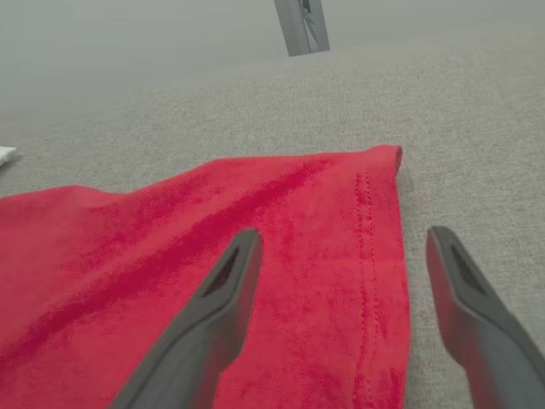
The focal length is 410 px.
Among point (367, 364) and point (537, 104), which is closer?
point (367, 364)

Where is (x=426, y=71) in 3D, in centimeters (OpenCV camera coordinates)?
(10.8, -9.5, 27.8)

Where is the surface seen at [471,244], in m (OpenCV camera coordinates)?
(0.081, 0.016, 0.159)

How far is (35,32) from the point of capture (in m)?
0.705

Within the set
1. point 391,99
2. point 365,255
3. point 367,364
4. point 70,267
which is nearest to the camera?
point 367,364

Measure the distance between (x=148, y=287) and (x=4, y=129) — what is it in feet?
0.972

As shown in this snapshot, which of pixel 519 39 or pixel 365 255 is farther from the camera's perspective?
pixel 519 39

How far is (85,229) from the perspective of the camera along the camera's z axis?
0.201 m

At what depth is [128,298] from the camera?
0.577 feet

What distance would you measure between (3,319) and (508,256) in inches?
8.31

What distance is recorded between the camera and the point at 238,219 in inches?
7.47

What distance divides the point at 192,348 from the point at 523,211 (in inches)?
5.98

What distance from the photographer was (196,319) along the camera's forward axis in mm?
81

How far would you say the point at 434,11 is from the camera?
58.5 centimetres

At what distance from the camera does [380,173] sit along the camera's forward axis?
0.172 metres

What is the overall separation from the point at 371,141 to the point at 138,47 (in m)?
0.582

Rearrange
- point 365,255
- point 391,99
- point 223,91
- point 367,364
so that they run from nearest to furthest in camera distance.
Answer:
point 367,364 → point 365,255 → point 391,99 → point 223,91

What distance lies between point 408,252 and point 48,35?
0.737m

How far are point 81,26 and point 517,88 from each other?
26.31 inches

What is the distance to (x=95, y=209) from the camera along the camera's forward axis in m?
0.202

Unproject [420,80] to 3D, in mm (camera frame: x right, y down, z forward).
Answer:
(101, -86, 269)

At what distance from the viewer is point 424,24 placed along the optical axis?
60.0cm
